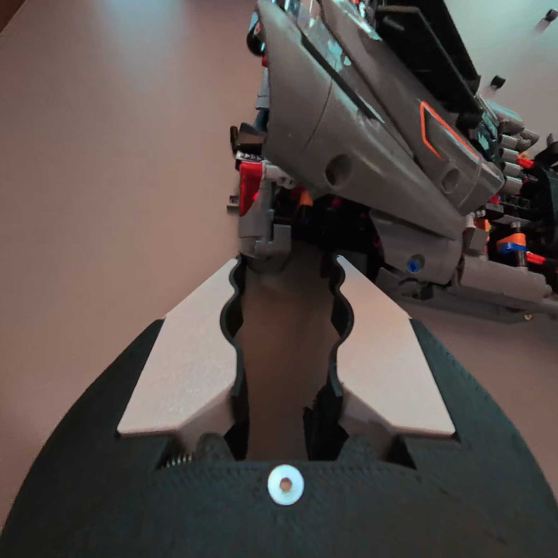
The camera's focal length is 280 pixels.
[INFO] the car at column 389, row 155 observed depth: 3.6 inches.
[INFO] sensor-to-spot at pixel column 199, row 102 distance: 7.2 inches.
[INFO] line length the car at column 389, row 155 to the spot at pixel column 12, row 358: 6.7 inches.
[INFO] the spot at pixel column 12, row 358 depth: 4.9 inches.
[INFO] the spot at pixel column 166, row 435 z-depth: 2.4 inches.
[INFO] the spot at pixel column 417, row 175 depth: 4.0 inches.
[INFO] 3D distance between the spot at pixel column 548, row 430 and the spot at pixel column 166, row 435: 8.4 inches.
